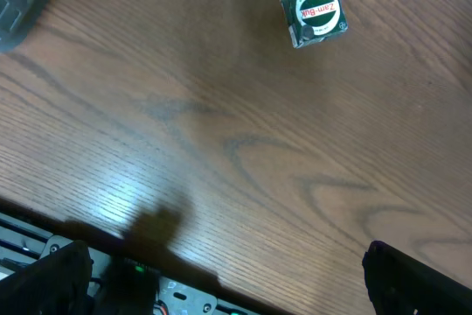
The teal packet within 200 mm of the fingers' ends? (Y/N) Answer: N
